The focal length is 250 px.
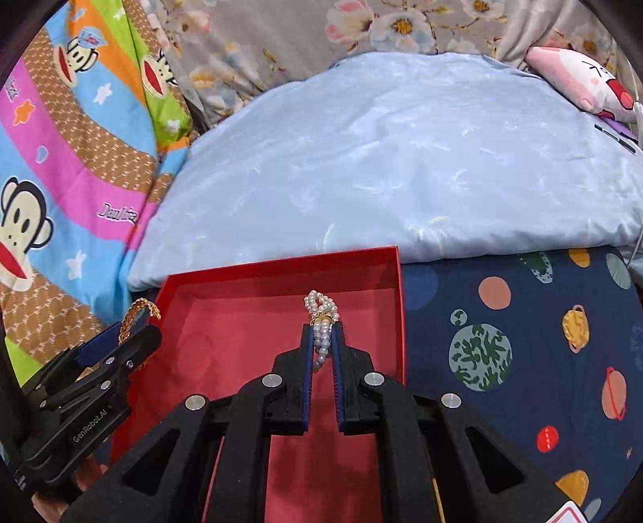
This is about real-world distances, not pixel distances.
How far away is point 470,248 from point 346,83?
66.9 cm

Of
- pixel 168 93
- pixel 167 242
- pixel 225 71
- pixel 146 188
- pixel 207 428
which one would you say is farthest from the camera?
pixel 225 71

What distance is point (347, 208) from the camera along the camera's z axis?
23.1cm

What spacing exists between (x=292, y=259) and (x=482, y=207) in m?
0.171

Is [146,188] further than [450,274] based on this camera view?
Yes

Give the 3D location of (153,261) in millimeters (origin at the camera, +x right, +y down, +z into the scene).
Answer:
(-246, -14, 301)

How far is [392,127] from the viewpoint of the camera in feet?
1.045

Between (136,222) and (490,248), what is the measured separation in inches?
21.14

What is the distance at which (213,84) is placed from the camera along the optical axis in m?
0.699

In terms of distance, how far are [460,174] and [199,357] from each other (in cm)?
32.5

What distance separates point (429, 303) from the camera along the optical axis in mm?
184

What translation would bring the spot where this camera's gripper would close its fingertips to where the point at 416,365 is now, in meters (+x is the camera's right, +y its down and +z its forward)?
(0.065, 0.031, 0.030)

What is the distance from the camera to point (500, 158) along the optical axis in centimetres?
21.6

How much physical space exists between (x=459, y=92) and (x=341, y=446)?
0.635 metres

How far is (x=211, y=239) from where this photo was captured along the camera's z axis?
27.9cm

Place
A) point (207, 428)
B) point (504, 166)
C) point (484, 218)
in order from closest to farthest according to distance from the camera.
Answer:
point (207, 428)
point (484, 218)
point (504, 166)

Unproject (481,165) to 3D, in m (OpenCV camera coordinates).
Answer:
(0.174, -0.116, 0.216)

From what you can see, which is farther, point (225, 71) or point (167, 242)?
point (225, 71)

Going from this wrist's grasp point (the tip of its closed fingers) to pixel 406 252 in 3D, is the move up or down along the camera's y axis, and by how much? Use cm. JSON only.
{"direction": "up", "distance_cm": 5.2}

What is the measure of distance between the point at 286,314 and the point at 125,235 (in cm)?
35.8

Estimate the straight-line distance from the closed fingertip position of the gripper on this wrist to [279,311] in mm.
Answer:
101

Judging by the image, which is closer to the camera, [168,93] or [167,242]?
[167,242]

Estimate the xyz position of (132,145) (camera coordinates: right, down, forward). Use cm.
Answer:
(-46.6, -30.7, 41.5)

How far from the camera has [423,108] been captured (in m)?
0.348

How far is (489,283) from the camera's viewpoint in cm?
17.4

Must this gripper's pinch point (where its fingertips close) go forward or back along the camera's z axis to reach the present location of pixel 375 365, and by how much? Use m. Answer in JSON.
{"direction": "forward", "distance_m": 0.038}

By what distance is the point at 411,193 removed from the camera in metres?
0.217
